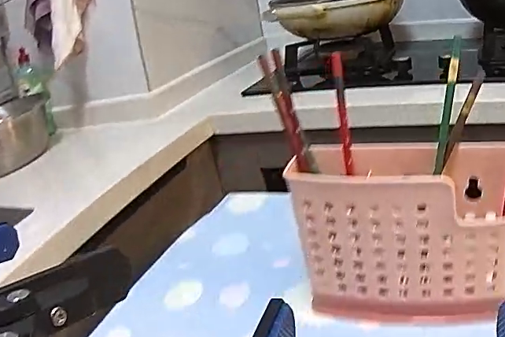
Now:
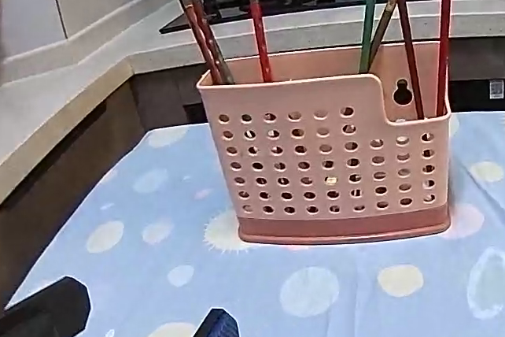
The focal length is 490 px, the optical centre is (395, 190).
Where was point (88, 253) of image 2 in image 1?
[166, 308]
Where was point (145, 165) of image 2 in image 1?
[225, 229]
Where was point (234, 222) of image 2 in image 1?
[308, 295]
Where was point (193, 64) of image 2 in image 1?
[272, 131]
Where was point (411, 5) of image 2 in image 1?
[484, 93]
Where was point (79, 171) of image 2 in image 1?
[157, 222]
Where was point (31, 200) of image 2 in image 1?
[109, 246]
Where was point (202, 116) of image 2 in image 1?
[281, 186]
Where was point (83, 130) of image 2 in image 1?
[163, 184]
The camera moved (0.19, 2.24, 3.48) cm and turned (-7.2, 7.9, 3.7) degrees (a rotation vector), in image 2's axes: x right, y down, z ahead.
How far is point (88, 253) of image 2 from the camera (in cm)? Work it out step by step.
Match in image 1: (166, 308)
Lens distortion: too large to triangulate
Depth by eye ≈ 40.8 cm
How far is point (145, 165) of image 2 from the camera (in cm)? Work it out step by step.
Match in image 1: (225, 229)
Lens distortion: too large to triangulate
Depth by eye ≈ 53.3 cm
